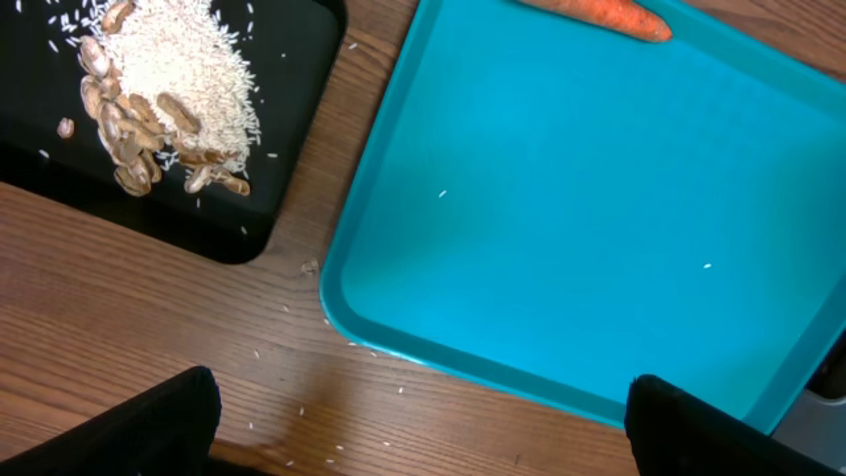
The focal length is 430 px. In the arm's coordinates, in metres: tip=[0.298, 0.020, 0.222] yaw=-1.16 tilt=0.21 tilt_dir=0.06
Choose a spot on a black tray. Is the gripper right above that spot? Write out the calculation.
Black tray: at (300, 25)
Spot straight below the gripper: (401, 207)
Error right in the image ≈ -0.064 m
Error up in the image ≈ 0.121 m
Image right, in the arm's axes = (cos(yaw), sin(yaw)) = (cos(-1.16), sin(-1.16)) = (0.399, -0.917)
Image up, in the arm's axes = (-sin(yaw), cos(yaw)) = (0.917, 0.399)
Move = error right × image right + error up × image up = -0.064 × (0.399, -0.917) + 0.121 × (0.917, 0.399) = (0.085, 0.107) m
Target = tip + move = (0.298, 0.020) + (0.085, 0.107) = (0.383, 0.127) m
Distance to move = √(0.085² + 0.107²) = 0.137 m
Lined up (within 0.02 m)? 0.137 ≥ 0.02, so no
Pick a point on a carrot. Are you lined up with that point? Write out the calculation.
Carrot: at (639, 20)
Spot straight below the gripper: (401, 207)
Error right in the image ≈ 0.153 m
Error up in the image ≈ 0.125 m
Image right, in the arm's axes = (cos(yaw), sin(yaw)) = (cos(-1.16), sin(-1.16)) = (0.399, -0.917)
Image up, in the arm's axes = (-sin(yaw), cos(yaw)) = (0.917, 0.399)
Move = error right × image right + error up × image up = 0.153 × (0.399, -0.917) + 0.125 × (0.917, 0.399) = (0.176, -0.090) m
Target = tip + move = (0.298, 0.020) + (0.176, -0.090) = (0.474, -0.070) m
Distance to move = √(0.176² + (-0.090)²) = 0.198 m
Lined up (within 0.02 m)? 0.198 ≥ 0.02, so no
